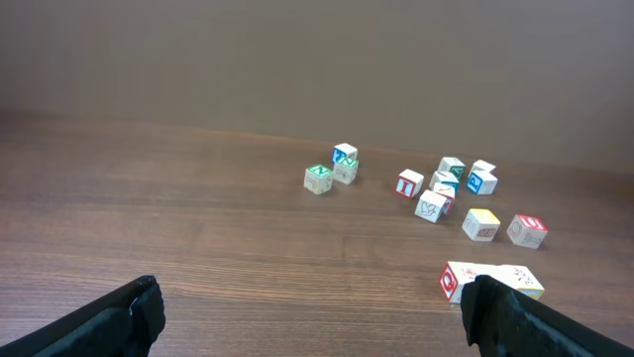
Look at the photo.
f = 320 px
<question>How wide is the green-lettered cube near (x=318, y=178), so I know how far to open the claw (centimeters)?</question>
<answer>For the green-lettered cube near (x=318, y=178), the width is 4.0cm.</answer>
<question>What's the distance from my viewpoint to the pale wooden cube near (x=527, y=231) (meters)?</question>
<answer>From the viewpoint of this photo, the pale wooden cube near (x=527, y=231) is 0.409m away.</answer>
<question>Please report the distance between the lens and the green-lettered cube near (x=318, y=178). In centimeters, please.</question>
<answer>Relative to the camera, the green-lettered cube near (x=318, y=178) sits at a depth of 44.8cm.</answer>
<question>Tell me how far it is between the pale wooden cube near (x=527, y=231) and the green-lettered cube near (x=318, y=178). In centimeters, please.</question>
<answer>The real-world distance between the pale wooden cube near (x=527, y=231) and the green-lettered cube near (x=318, y=178) is approximately 27.9cm.</answer>
